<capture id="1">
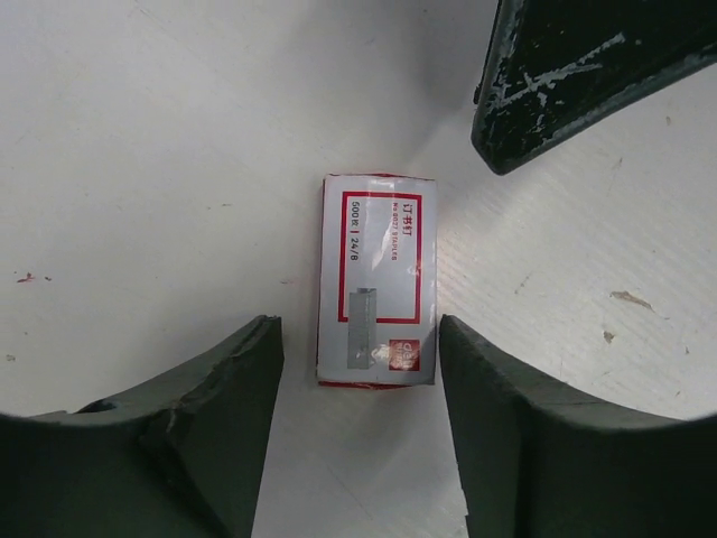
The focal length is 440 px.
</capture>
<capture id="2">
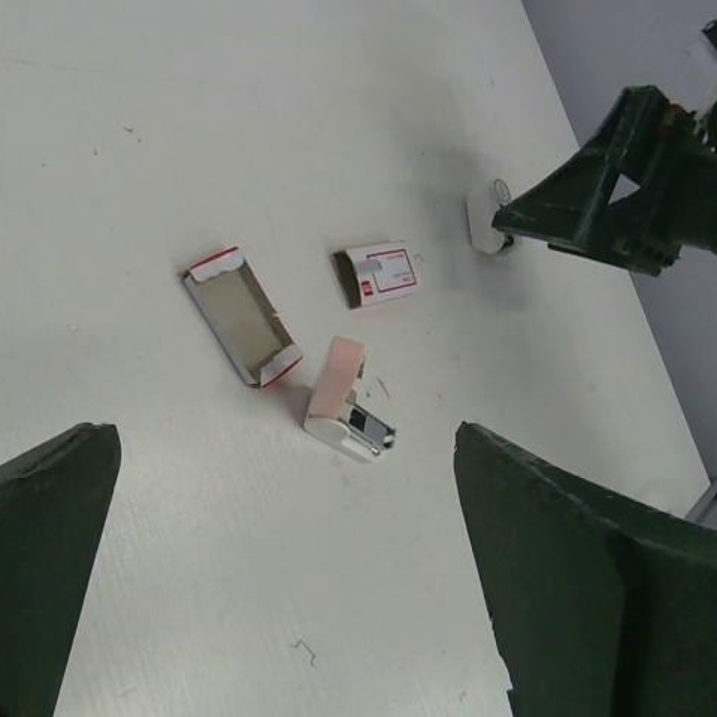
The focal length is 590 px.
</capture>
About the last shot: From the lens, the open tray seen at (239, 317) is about 33 cm away.
